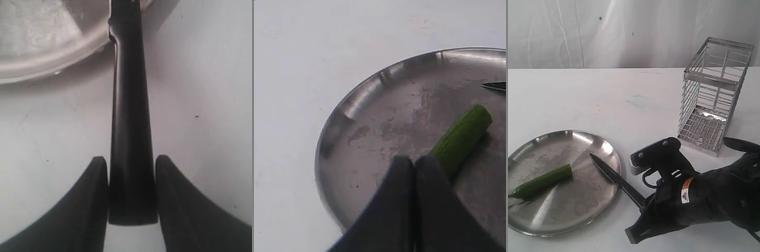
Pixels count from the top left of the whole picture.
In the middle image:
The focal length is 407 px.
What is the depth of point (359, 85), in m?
0.403
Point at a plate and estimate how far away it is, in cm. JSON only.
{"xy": [351, 103], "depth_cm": 38.7}
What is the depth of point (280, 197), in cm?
31.7
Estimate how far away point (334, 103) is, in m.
0.411
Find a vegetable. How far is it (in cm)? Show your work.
Pixel: (461, 139)
Opposite edges: (449, 129), (474, 149)
Size in pixels = sqrt((474 - 449)^2 + (149 - 129)^2) = 32 px
Physical size ≈ 2.6 cm
Distance from the camera = focal length * physical size / size in pixels = 407 * 2.6 / 32 = 33.1 cm
